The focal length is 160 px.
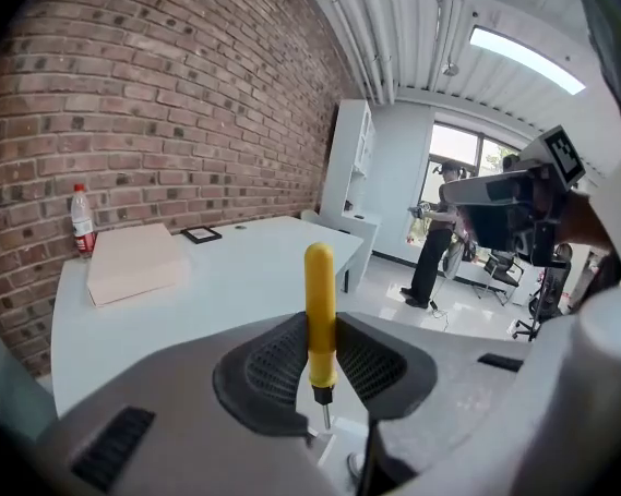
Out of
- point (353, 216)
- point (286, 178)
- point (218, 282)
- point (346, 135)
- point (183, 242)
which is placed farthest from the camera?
point (353, 216)

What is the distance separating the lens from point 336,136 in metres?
1.383

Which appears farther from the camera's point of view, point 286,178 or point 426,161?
point 426,161

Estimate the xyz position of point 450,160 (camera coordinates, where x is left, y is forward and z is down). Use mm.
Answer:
(-2455, 2084, -1496)

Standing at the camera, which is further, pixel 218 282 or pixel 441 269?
pixel 441 269

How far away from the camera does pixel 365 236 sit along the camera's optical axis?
1550 mm

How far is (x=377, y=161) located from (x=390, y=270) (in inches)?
70.01

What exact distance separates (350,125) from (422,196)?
203.2 cm

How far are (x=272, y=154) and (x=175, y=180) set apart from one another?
604mm

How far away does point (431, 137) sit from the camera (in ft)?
6.269

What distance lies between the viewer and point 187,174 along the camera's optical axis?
550 mm

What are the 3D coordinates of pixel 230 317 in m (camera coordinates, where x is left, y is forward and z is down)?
(0.168, 0.319, 0.149)

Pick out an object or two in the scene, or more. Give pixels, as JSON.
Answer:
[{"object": "box", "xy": [134, 263]}, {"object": "bottle", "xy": [81, 219]}]

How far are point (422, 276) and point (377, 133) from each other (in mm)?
2305

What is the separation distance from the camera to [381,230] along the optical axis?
104.52 inches

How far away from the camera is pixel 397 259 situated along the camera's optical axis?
2.651m

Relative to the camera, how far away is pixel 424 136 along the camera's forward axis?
194.9 centimetres

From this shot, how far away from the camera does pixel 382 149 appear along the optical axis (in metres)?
2.262
